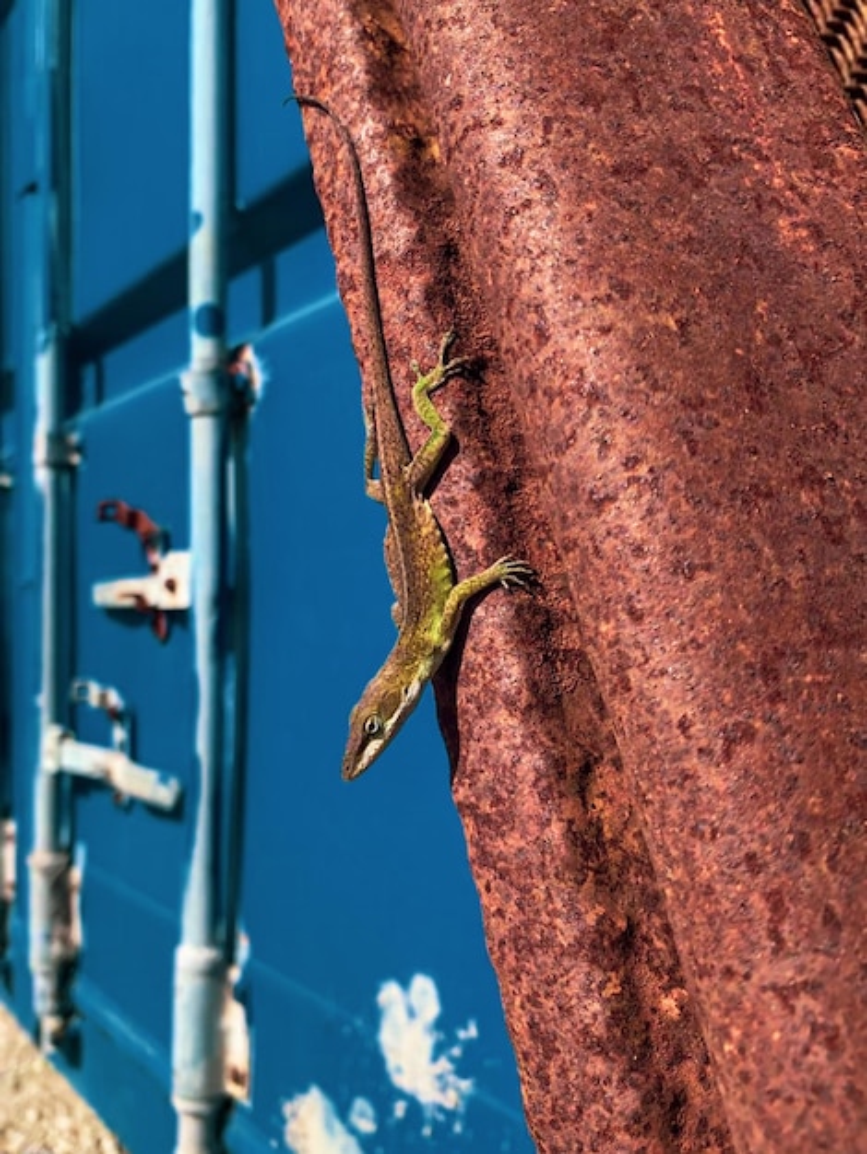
(1) I'm trying to tell which is farther from the camera, the lizard at x=404, y=520 or pixel x=264, y=952.
Solution: pixel x=264, y=952
(2) Do you think pixel x=334, y=808 or pixel x=648, y=607 is closer to the camera?
Solution: pixel x=648, y=607
(3) What distance is there between pixel x=264, y=952 and the lizard at x=404, y=520?
Solution: 18.3 cm
(4) From the camera, how far is pixel x=545, y=382?
Solution: 29.9 cm
(5) In the actual world, pixel x=648, y=607 is how far from pixel x=334, y=808?
Solution: 21.1 cm
